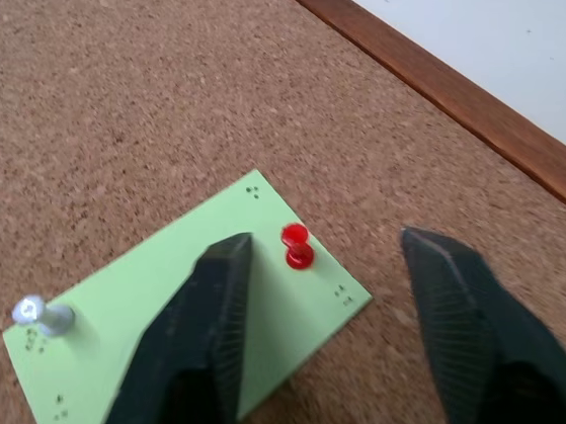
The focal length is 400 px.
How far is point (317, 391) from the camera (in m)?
0.089
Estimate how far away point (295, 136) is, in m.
0.131
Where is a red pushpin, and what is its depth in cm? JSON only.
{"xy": [300, 255], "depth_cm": 10.5}
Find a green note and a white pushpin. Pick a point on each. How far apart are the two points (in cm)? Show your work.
Green note: pixel (70, 374), depth ≈ 9.2 cm
White pushpin: pixel (55, 319), depth ≈ 9.4 cm
Difference across the image ≈ 1.3 cm
Depth difference = 9.4 - 9.2 = 0.2 cm
Total distance = √(difference across the image² + depth difference²) = √(1.3² + 0.2²) = 1.3 cm
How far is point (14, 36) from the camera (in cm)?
16.1
